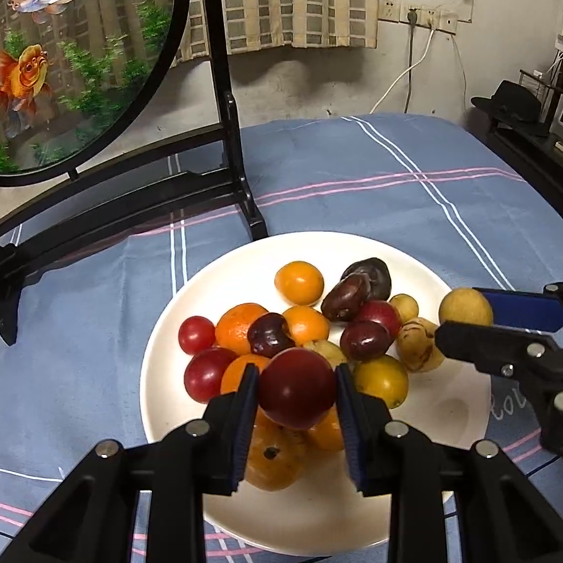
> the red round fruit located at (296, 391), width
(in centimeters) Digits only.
2.8
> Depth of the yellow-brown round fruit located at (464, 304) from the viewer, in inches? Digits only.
4.6
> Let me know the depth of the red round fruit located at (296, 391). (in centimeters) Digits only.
10.5
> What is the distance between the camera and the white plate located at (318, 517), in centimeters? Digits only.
15.3
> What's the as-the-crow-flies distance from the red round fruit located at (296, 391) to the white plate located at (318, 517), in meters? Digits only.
0.118
